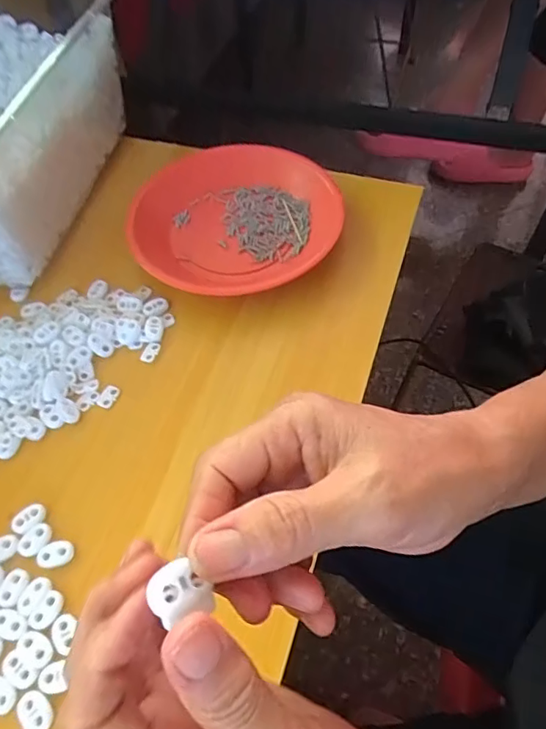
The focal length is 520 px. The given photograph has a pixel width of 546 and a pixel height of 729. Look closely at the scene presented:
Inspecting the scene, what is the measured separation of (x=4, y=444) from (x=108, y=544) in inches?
4.26

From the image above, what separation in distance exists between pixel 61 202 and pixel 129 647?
16.47 inches

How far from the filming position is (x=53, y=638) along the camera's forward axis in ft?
1.00

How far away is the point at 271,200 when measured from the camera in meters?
0.51

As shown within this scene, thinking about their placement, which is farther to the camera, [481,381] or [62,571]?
[481,381]

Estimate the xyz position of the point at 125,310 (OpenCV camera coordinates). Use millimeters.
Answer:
(-126, -46, 440)

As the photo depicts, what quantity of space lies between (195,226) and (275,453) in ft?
1.18

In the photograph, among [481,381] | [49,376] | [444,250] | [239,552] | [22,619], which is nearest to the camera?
[239,552]

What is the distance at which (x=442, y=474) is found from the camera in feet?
0.61

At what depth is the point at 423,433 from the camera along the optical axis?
0.20 meters

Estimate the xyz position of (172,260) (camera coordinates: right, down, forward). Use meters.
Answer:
(-0.092, -0.095, 0.473)

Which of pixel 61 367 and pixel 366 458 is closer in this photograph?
pixel 366 458

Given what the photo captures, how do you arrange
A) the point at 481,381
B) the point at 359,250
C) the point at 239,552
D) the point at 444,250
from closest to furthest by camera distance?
the point at 239,552
the point at 359,250
the point at 481,381
the point at 444,250

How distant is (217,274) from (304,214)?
0.349ft

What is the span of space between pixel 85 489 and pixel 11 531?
5.2cm

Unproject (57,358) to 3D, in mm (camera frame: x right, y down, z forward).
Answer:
(-171, -5, 409)

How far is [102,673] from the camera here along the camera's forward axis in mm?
163

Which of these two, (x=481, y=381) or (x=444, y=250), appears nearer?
(x=481, y=381)

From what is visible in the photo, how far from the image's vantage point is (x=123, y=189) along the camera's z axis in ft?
1.99

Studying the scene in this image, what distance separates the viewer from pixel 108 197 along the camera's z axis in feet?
1.99

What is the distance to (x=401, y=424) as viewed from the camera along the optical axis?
200 mm

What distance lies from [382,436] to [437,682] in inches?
28.22

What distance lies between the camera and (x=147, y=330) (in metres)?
0.43
